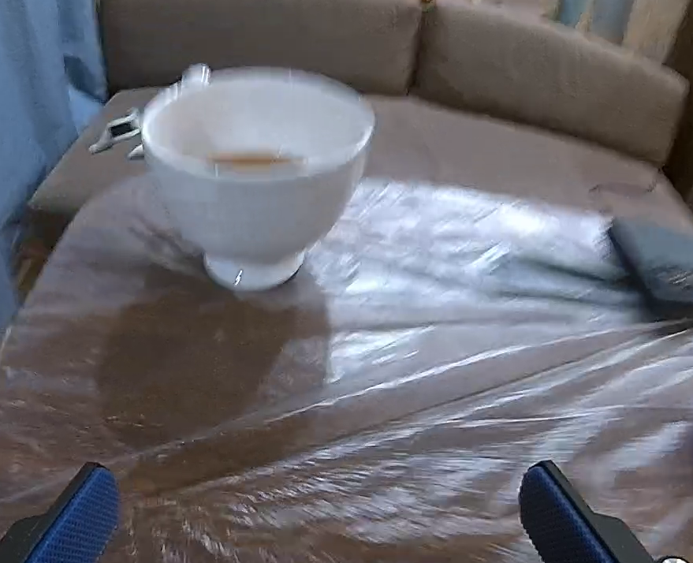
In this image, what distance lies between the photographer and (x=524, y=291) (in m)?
0.212

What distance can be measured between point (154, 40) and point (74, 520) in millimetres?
1432

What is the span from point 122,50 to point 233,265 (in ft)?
4.459

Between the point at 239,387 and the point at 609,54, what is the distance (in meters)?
1.550

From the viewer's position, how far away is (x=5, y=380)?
14.4 cm

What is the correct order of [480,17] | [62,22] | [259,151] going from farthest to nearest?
[480,17] > [62,22] > [259,151]

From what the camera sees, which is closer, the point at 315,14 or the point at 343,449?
the point at 343,449

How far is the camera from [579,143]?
1381mm

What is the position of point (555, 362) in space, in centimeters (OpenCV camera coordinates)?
(8.6, 3.1, 18.5)

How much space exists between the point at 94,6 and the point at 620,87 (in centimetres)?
157.2

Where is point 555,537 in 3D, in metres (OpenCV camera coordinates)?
(0.044, 0.051, 0.083)

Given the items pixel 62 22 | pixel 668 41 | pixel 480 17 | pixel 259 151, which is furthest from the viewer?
pixel 668 41

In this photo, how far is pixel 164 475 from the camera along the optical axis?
13.3 centimetres

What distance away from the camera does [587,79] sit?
1267 millimetres

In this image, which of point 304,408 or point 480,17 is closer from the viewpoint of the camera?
point 304,408

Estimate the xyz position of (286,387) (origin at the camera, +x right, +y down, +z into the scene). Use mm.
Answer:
(-20, 36, 161)

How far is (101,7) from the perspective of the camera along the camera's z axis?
1.110 m

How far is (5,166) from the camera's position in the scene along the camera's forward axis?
2.792ft

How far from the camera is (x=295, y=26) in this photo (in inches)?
47.34

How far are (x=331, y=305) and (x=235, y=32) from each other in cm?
126.8

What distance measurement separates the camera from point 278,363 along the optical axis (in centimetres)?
16.8

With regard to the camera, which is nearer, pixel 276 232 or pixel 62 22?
pixel 276 232

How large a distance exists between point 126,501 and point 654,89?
170.5cm
